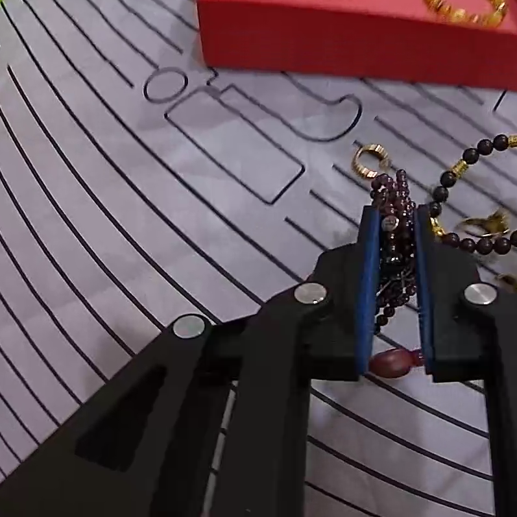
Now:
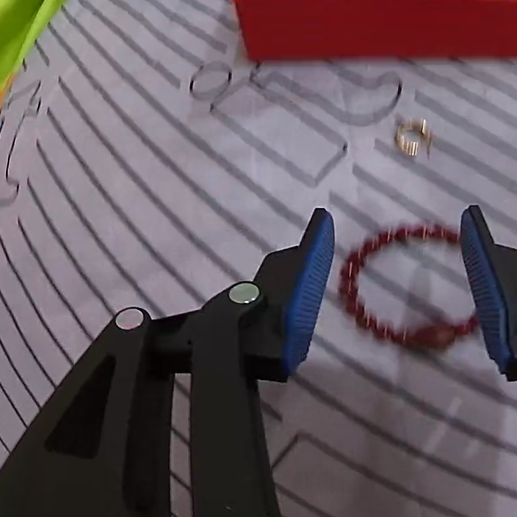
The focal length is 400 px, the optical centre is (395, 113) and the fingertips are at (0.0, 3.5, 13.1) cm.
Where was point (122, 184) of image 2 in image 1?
[70, 190]
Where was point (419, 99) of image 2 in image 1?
[378, 123]
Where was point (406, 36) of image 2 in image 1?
[368, 54]
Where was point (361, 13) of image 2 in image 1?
[324, 26]
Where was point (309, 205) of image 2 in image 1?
[266, 226]
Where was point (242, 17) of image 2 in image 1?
[201, 17]
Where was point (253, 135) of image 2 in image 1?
[208, 149]
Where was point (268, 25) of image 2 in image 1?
[228, 28]
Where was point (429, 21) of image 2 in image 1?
[392, 40]
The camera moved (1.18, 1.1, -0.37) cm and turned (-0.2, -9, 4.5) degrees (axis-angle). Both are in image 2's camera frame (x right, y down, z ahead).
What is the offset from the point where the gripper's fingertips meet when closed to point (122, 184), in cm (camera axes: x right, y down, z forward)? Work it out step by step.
In image 1: (70, 190)
Lens distortion: too large to triangulate
Estimated depth ~ 16.6 cm
Right of the camera ~ -13.8 cm
Down from the camera ~ 3.6 cm
From the fingertips = (right, down, depth) - fingertips = (-13.8, 3.6, 16.6) - (0.0, 3.5, 13.1) = (-13.8, 0.1, 3.5) cm
Between the fingers? no
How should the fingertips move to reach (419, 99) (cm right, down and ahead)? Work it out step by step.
In image 1: (378, 123)
Lens distortion: small
With the camera's turn undone = (378, 123) rotated by (0.2, 9, -4.5) degrees = (442, 120)
Disparity in x = 442 - 419 = 23 px
Pixels from centre = 442 - 395 = 47 px
Depth = (focal length * move right - pixels from centre * move ahead) / disparity = (400 * 1.18 - 47 * (-0.37)) / 23 = (472 - (-17.39)) / 23 = 489.39 / 23 = 21.3 cm
Right of the camera = (x - centre x) * depth / focal length = (419 - 395) * 21.3 / 400 = 1.3 cm
Down from the camera = (y - centre y) * depth / focal length = (99 - 113) * 21.3 / 400 = -0.7 cm
From the fingertips = (right, down, depth) - fingertips = (1.3, -0.7, 21.3) - (0.0, 3.5, 13.1) = (1.3, -4.2, 8.2) cm
Between the fingers? no
